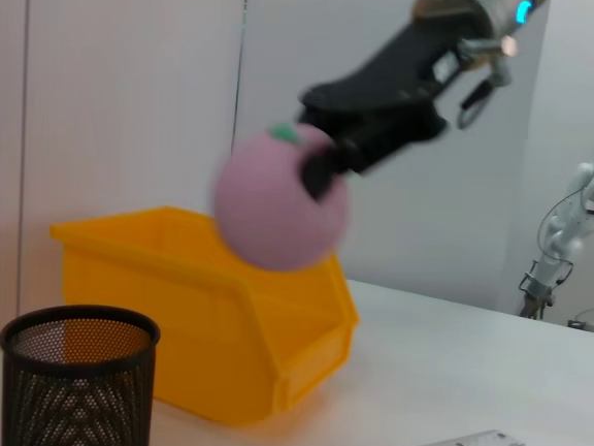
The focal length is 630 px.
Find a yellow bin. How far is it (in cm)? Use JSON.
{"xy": [253, 337], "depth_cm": 42.8}
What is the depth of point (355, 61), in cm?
85.5
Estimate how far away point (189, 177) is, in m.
0.801
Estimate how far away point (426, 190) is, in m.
0.860
